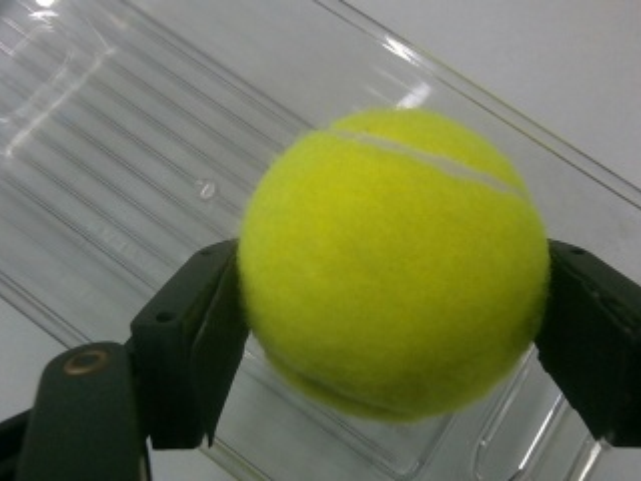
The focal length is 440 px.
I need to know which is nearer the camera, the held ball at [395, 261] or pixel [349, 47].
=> the held ball at [395, 261]
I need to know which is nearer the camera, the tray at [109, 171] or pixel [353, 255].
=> pixel [353, 255]
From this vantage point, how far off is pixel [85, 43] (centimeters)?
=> ~18.5 cm
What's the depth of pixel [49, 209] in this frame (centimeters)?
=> ~17.2 cm
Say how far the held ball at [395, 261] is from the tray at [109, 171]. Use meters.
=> ~0.143 m
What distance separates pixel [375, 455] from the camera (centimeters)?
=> ~15.6 cm
